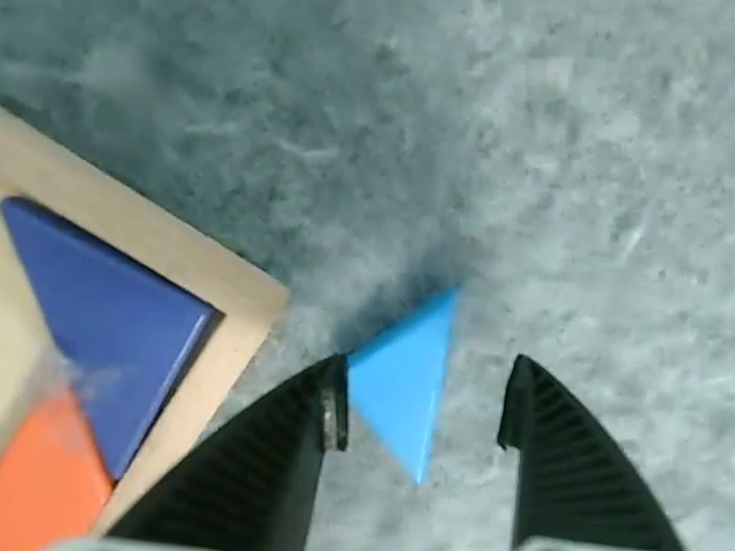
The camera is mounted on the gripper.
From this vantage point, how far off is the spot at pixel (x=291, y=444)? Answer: 9.8 cm
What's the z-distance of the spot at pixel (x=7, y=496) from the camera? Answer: 14.0 cm
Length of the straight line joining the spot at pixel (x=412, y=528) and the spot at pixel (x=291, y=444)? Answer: 7.1 cm
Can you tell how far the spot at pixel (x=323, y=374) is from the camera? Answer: 11.4 cm
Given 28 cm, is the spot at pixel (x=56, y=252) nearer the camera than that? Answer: Yes
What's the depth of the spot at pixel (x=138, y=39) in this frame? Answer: 12.4 cm
